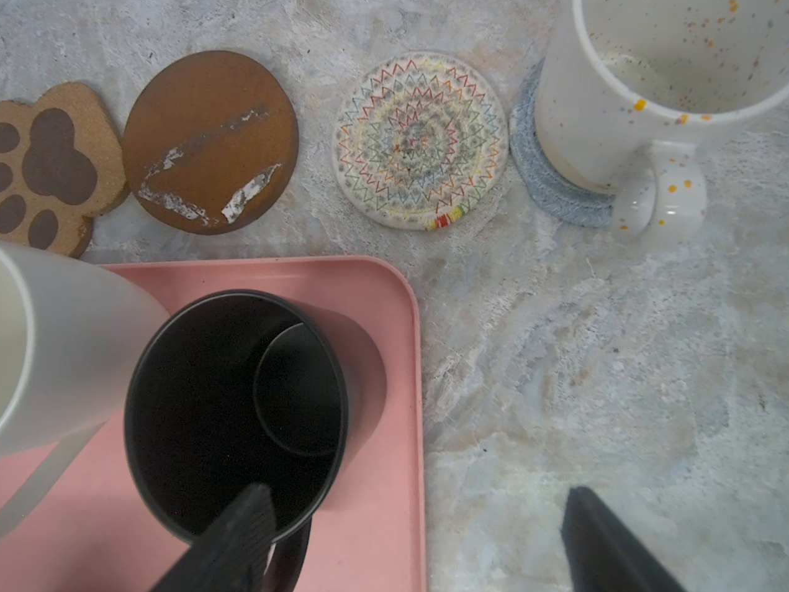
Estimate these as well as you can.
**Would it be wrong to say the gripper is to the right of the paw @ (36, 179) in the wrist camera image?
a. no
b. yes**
a. no

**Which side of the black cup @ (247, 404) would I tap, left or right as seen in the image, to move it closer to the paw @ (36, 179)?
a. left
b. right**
b. right

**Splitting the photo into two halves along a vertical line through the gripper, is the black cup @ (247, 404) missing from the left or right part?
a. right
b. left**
a. right

